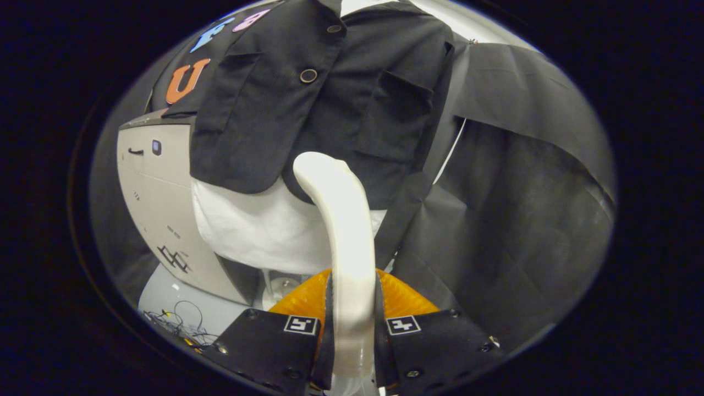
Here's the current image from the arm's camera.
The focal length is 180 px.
Give an estimate of the distance between the cream-white garment steamer at column 341, row 220 and the white garment at column 258, row 225.
[1] 324 mm
[2] 194 mm
2
Give an estimate of the distance between the spot at pixel column 223, row 188 and the black buttoned jacket at column 308, row 99.
[1] 183 mm
[2] 120 mm
1
Give an estimate of the distance between the spot at pixel column 231, row 177 and the spot at pixel column 420, row 311.
[1] 261 mm
[2] 369 mm
1
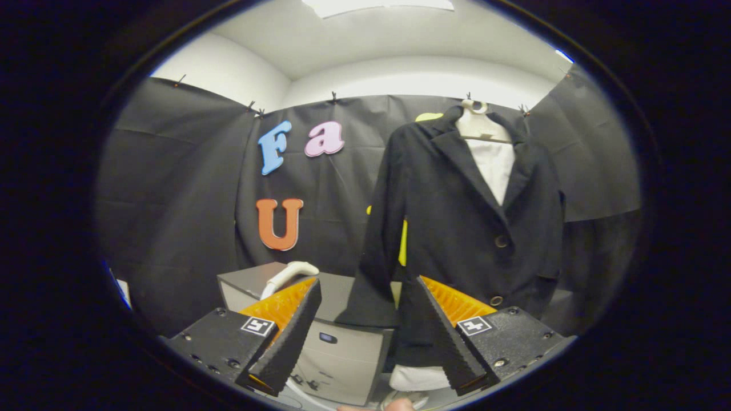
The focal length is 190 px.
Give an estimate of the distance between the white shirt at column 497, row 168 and the spot at pixel column 349, row 341.
[1] 508 mm
[2] 1101 mm
[3] 2383 mm
[4] 235 mm
1
Give an estimate of the distance between the spot at pixel column 452, row 153 and the spot at pixel column 412, row 152.
[1] 53 mm
[2] 81 mm
2
Give an estimate of the distance between the spot at pixel column 314, row 96 and the spot at pixel column 402, row 230.
[1] 1387 mm
[2] 2191 mm
1
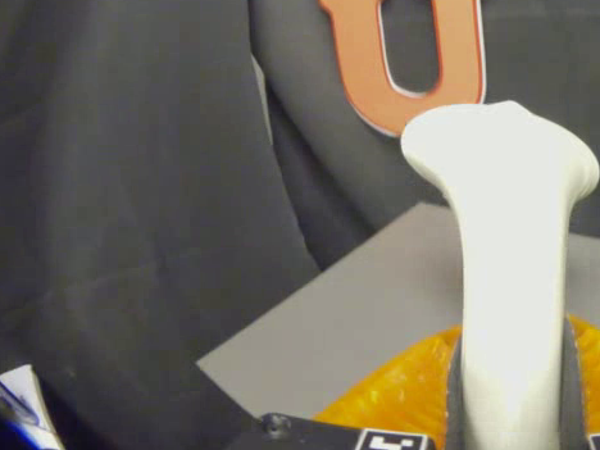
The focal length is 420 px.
Give an estimate of the distance between the spot at pixel column 578, row 126 and the spot at pixel column 413, row 398.
[1] 502 mm
[2] 49 mm
[3] 231 mm
[4] 106 mm
1
Give an estimate of the distance between the spot at pixel column 219, row 363 and the spot at pixel column 407, row 448.
[1] 366 mm
[2] 255 mm
2
Give an estimate of the distance between the spot at pixel column 299, row 191 and the spot at pixel column 396, row 160.
[1] 214 mm
[2] 405 mm
1
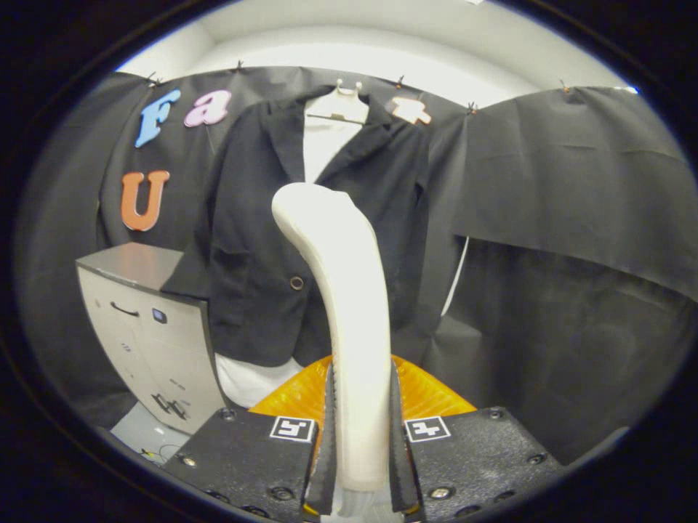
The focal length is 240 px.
Give an estimate of the distance between the cream curved plastic steamer handle at column 345, row 291 and the hanging black jacket at column 258, row 240.
[1] 321 mm
[2] 176 mm
1
Give an estimate of the distance between the spot at pixel column 393, row 433 and the spot at pixel column 462, row 112.
[1] 1337 mm
[2] 5643 mm
[3] 2747 mm
1
Give an estimate of the distance between the spot at pixel column 384, row 365 and the spot at pixel column 390, row 383. Roughly is fine.
12 mm
